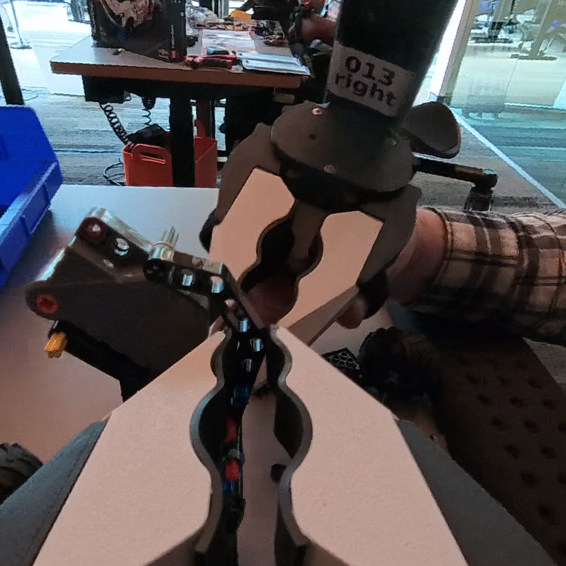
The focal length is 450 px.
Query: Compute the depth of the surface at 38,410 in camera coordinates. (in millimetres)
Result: ~288 mm
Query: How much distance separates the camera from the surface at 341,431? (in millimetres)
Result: ~88 mm
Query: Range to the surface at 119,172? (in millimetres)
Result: ~2607 mm
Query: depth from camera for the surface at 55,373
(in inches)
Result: ~13 in
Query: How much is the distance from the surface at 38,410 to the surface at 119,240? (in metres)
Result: ~0.22 m
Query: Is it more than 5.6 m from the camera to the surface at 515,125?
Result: No
